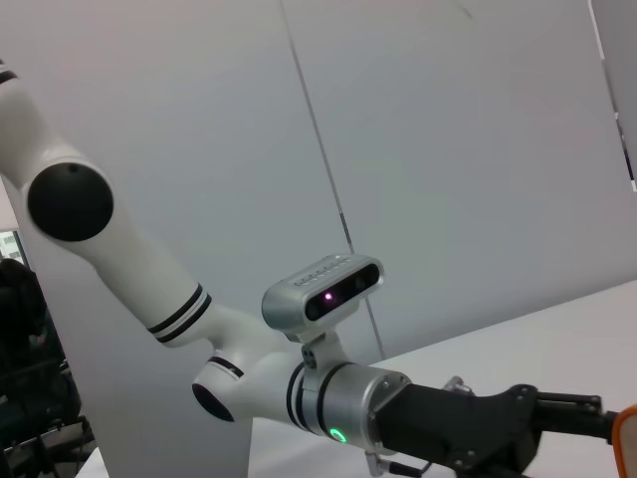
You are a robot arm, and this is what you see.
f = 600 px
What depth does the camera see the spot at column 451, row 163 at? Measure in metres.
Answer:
0.855 metres
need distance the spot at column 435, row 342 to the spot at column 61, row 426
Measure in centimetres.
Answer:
170.5 centimetres
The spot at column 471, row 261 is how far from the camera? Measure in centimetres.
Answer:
87.6 centimetres
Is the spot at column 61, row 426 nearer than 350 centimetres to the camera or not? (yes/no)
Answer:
yes
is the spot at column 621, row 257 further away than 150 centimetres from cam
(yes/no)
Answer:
no
